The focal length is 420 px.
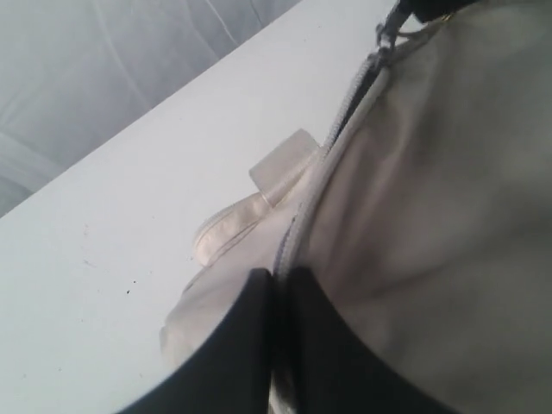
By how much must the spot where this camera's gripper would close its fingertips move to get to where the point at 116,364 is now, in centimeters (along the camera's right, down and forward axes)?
(-15.4, 13.8, 29.2)

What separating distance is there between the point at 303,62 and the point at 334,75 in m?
0.051

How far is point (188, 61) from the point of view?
0.628 metres

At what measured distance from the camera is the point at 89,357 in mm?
427

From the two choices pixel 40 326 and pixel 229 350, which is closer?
pixel 229 350

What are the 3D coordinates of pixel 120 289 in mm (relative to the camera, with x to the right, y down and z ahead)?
(-164, 109, 453)

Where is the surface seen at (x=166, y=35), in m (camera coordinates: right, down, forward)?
(-0.148, -0.207, 0.585)

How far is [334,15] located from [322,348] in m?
0.516

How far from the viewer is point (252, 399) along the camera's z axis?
2.45 inches

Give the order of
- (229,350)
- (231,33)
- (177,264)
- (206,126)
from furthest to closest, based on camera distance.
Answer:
(231,33) > (206,126) > (177,264) > (229,350)

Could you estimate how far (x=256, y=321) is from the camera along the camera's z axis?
87 millimetres

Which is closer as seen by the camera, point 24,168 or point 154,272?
point 154,272

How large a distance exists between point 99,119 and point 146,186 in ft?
0.590

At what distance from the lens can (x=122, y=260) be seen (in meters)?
0.471

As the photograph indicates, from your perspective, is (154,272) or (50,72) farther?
(50,72)

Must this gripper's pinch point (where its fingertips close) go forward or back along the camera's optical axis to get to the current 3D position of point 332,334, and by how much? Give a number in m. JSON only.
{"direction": "back", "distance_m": 0.037}

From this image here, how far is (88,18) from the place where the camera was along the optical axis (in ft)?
1.699

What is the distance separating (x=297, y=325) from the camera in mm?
88

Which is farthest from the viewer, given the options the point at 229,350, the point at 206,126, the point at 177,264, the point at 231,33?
the point at 231,33

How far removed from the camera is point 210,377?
2.68 inches

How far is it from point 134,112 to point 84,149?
95mm

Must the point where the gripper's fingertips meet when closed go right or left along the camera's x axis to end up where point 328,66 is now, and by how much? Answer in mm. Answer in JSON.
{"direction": "right", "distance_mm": 60}

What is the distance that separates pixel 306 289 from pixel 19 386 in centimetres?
47.4

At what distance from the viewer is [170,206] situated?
48.2cm

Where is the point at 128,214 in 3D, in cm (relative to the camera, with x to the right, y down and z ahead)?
(-17.2, 3.2, 50.2)

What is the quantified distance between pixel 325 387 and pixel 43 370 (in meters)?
0.477

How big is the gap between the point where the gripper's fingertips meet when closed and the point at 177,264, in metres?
0.339
